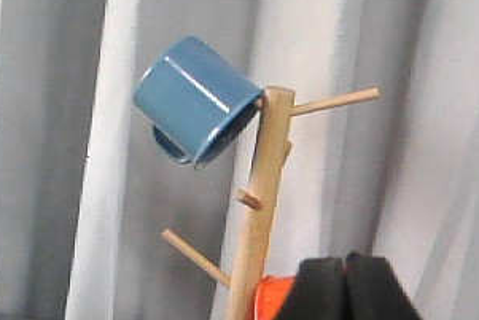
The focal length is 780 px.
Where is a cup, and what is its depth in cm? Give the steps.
Pixel: (196, 99)
Endpoints: (148, 68), (235, 138)
Size in pixels = √((235 - 148)² + (138 - 68)²) = 112 px
True size ≈ 7.8 cm
Depth = focal length · true size / size in pixels = 780 · 7.8 / 112 = 54.3 cm
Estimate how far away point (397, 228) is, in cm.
67.5
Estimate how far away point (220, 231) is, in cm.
72.3
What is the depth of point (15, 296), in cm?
75.4
